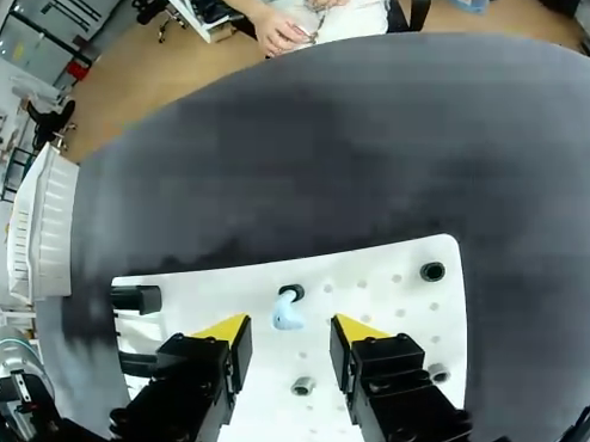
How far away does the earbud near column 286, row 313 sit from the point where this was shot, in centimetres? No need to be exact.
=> 13 centimetres
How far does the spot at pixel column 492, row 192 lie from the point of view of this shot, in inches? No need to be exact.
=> 5 inches
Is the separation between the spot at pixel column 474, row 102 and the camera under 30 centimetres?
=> yes
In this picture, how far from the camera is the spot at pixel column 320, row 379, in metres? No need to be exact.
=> 0.13 metres
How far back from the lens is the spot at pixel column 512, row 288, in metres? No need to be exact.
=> 0.11 metres
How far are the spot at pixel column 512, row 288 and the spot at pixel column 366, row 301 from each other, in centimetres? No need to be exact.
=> 10 centimetres
